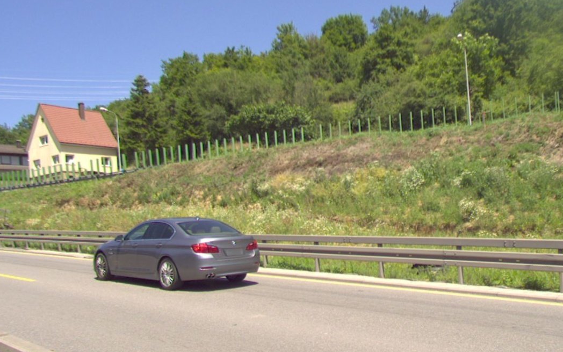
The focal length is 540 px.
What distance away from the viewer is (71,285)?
42.3ft

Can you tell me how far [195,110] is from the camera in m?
66.6

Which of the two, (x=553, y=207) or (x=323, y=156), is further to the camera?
(x=323, y=156)

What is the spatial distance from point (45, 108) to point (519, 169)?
64964 mm

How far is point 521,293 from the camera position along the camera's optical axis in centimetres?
860

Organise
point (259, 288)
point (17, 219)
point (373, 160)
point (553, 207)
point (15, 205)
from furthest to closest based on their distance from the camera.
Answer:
point (15, 205)
point (17, 219)
point (373, 160)
point (553, 207)
point (259, 288)

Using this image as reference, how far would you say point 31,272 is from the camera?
645 inches

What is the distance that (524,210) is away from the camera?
708 inches

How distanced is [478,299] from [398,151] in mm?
18368

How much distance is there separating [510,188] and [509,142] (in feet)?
15.6

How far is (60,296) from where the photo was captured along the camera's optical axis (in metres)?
10.8

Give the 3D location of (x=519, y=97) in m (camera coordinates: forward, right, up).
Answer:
(35.99, 16.51, 5.35)

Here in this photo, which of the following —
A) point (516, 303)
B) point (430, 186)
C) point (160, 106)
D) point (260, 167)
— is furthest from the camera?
point (160, 106)

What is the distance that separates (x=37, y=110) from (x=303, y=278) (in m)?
67.4

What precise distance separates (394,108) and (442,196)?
22.0 m

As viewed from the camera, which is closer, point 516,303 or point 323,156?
point 516,303

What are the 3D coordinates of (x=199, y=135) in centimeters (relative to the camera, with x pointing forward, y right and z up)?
(6626, -970, 470)

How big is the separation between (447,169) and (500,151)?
2934mm

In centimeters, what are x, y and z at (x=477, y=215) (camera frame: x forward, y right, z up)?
(1874, 712, -139)

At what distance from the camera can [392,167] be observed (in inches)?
948

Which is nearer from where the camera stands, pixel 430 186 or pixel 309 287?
pixel 309 287

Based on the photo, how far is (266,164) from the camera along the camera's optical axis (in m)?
31.1

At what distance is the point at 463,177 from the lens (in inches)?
812
